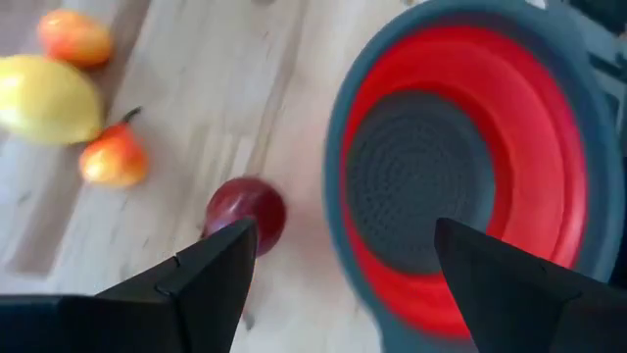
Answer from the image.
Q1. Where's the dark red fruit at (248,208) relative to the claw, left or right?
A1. left

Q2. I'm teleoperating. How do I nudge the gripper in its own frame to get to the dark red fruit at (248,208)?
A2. left 2.0 inches, then down 1.1 inches, then forward 3.1 inches

